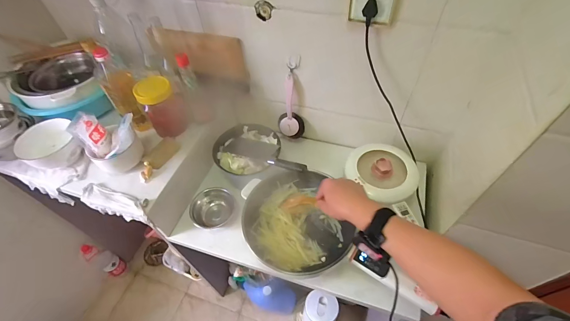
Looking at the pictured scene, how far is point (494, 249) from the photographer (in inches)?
25.84

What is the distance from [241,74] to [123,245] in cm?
120.1

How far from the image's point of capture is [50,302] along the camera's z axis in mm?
1266

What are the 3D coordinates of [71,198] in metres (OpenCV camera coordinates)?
(-0.618, 0.111, 0.820)

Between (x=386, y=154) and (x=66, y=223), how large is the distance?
4.526 ft

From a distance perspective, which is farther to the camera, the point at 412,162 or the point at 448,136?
the point at 448,136

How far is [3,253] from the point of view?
43.11 inches

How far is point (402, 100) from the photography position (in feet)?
2.596

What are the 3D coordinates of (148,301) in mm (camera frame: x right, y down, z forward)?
(-686, 707, 1422)

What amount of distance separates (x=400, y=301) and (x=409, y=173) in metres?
0.329

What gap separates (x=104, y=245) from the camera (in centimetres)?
142.0

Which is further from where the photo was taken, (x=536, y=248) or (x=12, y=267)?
(x=12, y=267)

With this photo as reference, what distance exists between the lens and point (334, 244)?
0.734 metres

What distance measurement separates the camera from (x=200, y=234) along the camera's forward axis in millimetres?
836

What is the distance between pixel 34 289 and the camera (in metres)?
1.212

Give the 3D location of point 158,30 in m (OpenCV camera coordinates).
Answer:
(-0.328, -0.337, 0.735)

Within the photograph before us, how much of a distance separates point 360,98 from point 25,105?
97.8 cm

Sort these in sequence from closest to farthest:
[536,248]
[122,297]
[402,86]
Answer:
[536,248]
[402,86]
[122,297]

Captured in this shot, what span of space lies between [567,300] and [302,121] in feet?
2.694

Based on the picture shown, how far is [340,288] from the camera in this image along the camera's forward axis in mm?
737

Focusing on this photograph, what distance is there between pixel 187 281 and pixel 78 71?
3.529 feet

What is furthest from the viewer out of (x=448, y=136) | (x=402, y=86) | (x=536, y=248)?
(x=448, y=136)

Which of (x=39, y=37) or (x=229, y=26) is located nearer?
(x=229, y=26)
